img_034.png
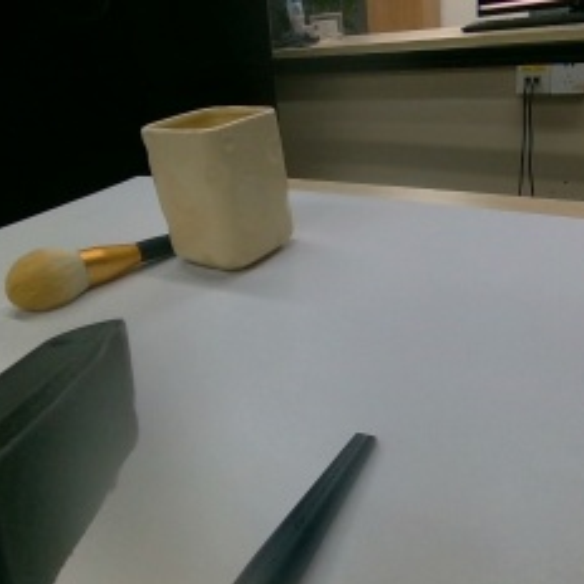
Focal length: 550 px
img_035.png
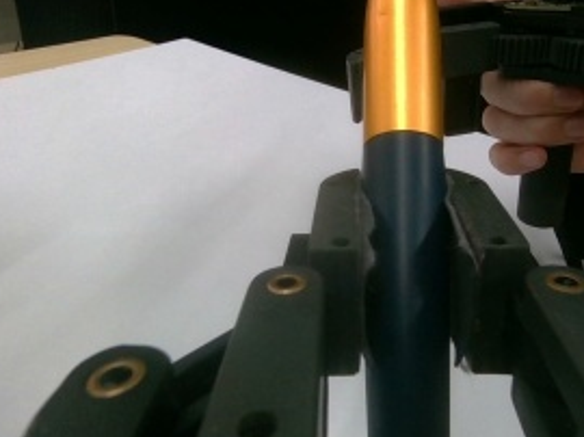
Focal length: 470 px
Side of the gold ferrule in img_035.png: right.
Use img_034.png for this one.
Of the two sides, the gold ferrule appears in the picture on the left.
